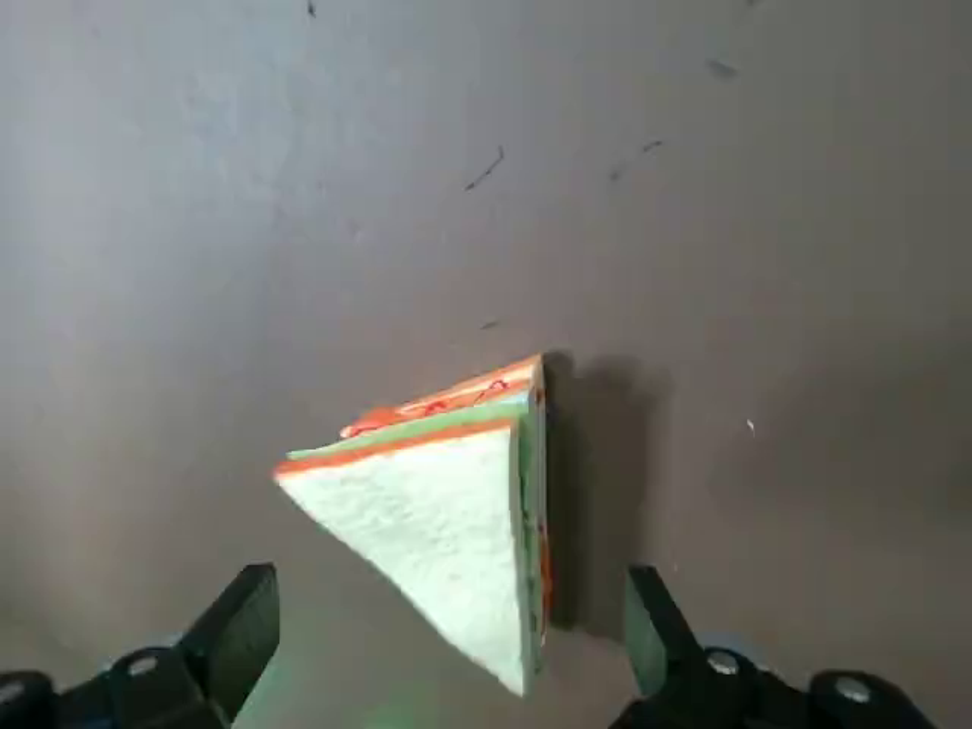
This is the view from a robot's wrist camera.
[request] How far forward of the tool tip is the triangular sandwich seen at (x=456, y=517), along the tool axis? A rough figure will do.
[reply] Approximately 6 centimetres.
